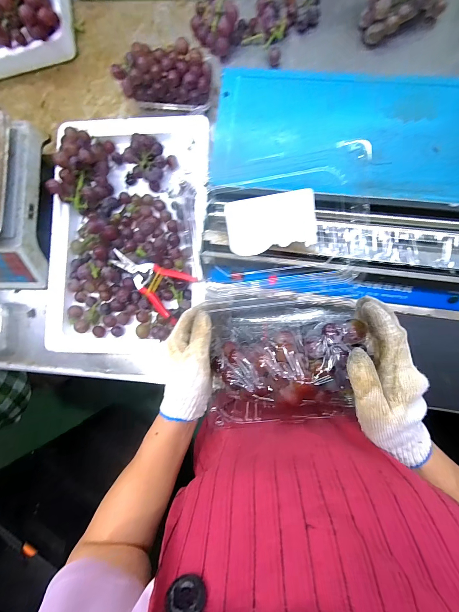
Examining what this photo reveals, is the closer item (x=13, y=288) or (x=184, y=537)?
(x=184, y=537)

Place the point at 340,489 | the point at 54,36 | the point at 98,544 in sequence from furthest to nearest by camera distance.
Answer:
the point at 54,36
the point at 98,544
the point at 340,489

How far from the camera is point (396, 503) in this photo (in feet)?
0.656

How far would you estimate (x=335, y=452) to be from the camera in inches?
10.24

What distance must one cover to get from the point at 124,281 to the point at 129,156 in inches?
8.94

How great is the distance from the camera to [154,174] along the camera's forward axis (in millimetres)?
513

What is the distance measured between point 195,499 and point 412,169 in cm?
44.8

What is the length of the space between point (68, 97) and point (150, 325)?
0.548 m

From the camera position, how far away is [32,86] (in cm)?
60.6

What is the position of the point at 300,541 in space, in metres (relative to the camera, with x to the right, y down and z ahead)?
(0.047, 0.157, 0.177)

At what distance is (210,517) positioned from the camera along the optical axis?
0.202 meters

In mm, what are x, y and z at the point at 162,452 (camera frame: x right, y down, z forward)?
(-77, 170, 309)

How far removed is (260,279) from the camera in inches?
15.60

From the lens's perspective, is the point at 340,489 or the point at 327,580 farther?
the point at 340,489

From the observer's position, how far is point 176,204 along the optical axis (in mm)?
529

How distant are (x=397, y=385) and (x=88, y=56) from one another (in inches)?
33.80

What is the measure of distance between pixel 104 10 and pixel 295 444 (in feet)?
3.024

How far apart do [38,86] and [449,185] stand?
0.836 m

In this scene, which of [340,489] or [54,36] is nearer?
[340,489]

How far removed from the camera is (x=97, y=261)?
0.497 meters

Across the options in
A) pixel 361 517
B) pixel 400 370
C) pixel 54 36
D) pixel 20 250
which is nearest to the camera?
pixel 361 517

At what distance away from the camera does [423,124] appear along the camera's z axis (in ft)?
1.139

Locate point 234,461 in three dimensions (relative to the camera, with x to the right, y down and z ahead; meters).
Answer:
(0.005, 0.143, 0.246)
